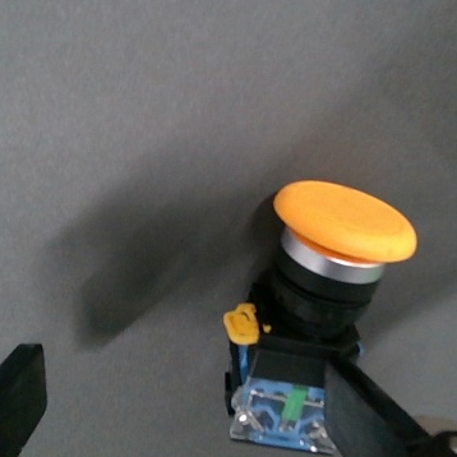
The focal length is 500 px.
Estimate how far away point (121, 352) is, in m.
0.163
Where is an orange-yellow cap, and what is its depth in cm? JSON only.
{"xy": [337, 220], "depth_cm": 13.0}
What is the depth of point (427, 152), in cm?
14.8
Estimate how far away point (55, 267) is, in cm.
15.3
